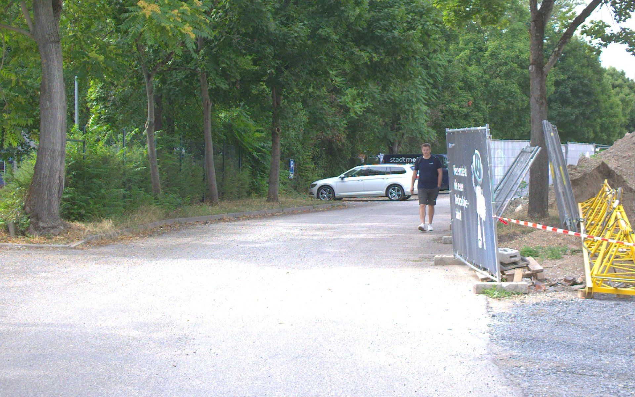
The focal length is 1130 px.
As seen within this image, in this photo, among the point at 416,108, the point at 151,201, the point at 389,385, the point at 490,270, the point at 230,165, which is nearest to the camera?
the point at 389,385

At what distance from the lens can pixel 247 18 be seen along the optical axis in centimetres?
3000

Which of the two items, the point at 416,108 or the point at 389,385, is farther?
the point at 416,108

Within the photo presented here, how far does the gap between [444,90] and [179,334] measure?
46174 mm

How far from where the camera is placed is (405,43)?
109 ft

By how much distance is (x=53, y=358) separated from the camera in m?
8.89

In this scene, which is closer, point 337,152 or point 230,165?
point 230,165

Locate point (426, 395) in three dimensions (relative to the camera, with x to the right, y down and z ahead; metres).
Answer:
(0.76, 1.36, 7.74)

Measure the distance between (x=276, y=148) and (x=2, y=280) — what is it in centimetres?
2757

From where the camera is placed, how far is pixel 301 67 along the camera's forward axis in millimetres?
34461

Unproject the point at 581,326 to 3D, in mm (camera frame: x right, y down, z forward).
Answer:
(2535, 1249, 10811)

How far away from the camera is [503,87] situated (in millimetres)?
68952

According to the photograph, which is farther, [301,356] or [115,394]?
[301,356]

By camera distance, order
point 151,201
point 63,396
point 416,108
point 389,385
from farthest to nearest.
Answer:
point 416,108 → point 151,201 → point 389,385 → point 63,396

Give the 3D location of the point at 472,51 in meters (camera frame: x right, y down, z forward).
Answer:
(9.32, -8.41, 67.19)

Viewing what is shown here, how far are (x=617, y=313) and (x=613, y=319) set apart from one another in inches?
22.2

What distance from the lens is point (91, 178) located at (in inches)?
915

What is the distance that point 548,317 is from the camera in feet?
37.4

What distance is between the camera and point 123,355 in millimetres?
9079

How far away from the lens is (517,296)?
43.2 feet

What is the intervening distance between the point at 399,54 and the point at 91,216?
45.7ft

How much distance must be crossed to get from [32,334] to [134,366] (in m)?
1.86

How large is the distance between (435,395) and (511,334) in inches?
110
